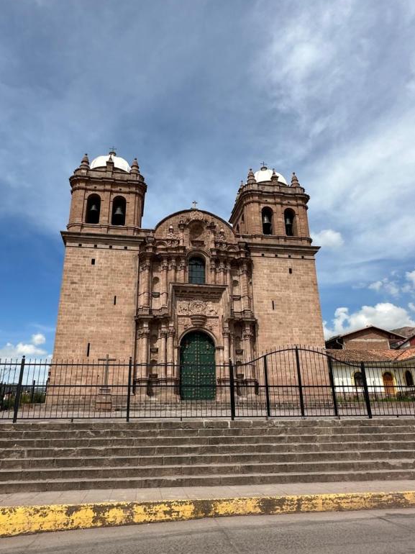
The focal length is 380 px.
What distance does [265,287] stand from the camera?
21.6 metres

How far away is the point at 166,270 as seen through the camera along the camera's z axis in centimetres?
2085

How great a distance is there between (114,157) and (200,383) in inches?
623

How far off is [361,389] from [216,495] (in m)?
22.3

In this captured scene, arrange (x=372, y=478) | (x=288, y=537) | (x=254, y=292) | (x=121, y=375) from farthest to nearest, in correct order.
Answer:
(x=254, y=292), (x=121, y=375), (x=372, y=478), (x=288, y=537)

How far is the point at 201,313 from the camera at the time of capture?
67.2 ft

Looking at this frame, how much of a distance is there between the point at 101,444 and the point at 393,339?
3881 cm

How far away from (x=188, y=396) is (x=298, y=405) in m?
5.33

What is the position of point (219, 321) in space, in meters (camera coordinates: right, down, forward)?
(0.65, 2.42, 20.51)

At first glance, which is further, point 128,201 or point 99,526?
point 128,201

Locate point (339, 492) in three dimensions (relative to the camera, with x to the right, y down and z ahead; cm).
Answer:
(216, 354, 635)

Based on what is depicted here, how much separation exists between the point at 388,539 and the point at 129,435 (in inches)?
213

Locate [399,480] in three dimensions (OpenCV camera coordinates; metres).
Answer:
(3.75, 3.99, 7.58)

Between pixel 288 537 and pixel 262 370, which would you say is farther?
pixel 262 370

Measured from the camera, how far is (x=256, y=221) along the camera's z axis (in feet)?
76.9

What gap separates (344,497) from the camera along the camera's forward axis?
19.8 ft

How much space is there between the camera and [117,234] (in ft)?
69.2

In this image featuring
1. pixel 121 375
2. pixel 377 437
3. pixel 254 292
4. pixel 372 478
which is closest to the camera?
pixel 372 478

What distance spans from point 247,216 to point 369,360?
14459 mm

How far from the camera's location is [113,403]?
53.4 ft

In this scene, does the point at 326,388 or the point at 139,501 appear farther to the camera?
the point at 326,388

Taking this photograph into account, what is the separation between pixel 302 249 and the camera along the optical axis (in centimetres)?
2281

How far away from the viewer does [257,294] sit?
21.4 meters
